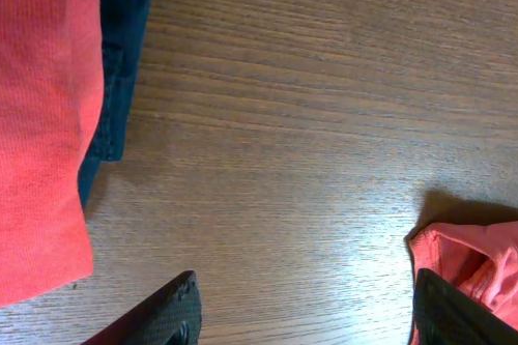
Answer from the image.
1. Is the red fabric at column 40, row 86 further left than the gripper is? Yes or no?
Yes
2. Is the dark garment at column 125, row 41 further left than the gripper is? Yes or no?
Yes
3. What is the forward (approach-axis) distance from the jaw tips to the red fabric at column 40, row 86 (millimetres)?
About 21 millimetres
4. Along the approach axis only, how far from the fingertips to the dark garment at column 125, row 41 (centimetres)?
About 7.7 centimetres
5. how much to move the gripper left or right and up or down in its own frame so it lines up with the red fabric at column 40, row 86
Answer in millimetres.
Left by 73 millimetres and up by 52 millimetres
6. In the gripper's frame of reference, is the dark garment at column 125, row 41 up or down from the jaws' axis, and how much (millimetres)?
Up by 59 millimetres
